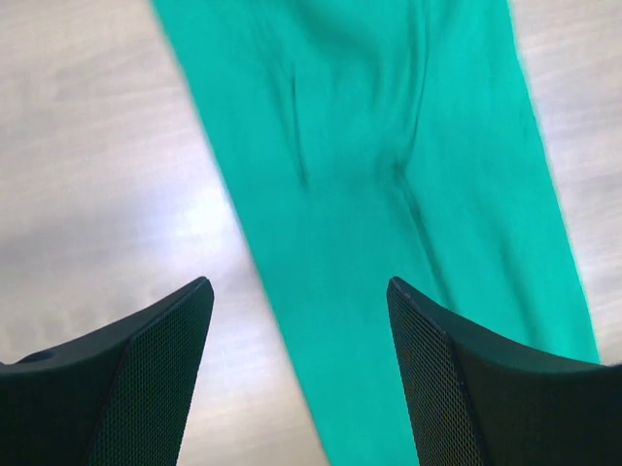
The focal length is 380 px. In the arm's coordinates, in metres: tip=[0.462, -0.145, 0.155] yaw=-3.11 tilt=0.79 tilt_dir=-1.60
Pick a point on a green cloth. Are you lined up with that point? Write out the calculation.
Green cloth: pixel (372, 126)
Where the gripper would land if lowered straight down: (295, 247)
Gap right in the picture ≈ 0.057 m
Gap up in the picture ≈ 0.087 m
Picture right, in the arm's axes = (cos(yaw), sin(yaw)) = (cos(-3.11), sin(-3.11)) = (-1.000, -0.032)
Picture up, in the arm's axes = (-sin(yaw), cos(yaw)) = (0.032, -1.000)
Move = gap right × picture right + gap up × picture up = 0.057 × (-1.000, -0.032) + 0.087 × (0.032, -1.000) = (-0.054, -0.089) m
Goal = tip + move = (0.462, -0.145) + (-0.054, -0.089) = (0.408, -0.234) m
Distance to move = √((-0.054)² + (-0.089)²) = 0.104 m
Lined up (within 0.02 m)? 0.104 ≥ 0.02, so no
